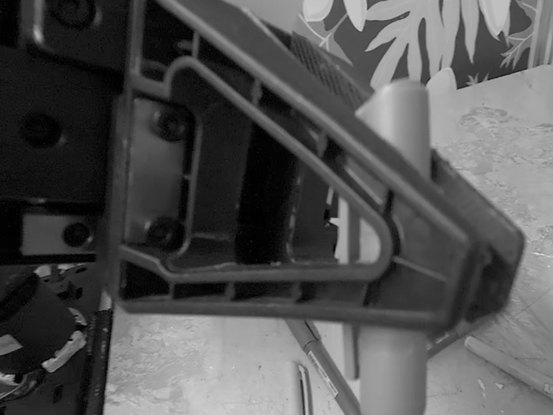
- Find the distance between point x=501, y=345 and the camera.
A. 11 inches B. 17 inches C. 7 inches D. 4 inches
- A.
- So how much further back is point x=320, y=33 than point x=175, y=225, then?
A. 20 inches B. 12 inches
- A.
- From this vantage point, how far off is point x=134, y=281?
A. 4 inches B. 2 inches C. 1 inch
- A.
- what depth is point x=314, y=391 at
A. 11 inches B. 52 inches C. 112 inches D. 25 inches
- A.
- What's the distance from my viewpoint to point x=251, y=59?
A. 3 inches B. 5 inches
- A.
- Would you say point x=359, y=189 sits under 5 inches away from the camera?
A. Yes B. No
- A.
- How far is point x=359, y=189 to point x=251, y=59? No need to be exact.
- 1 inch
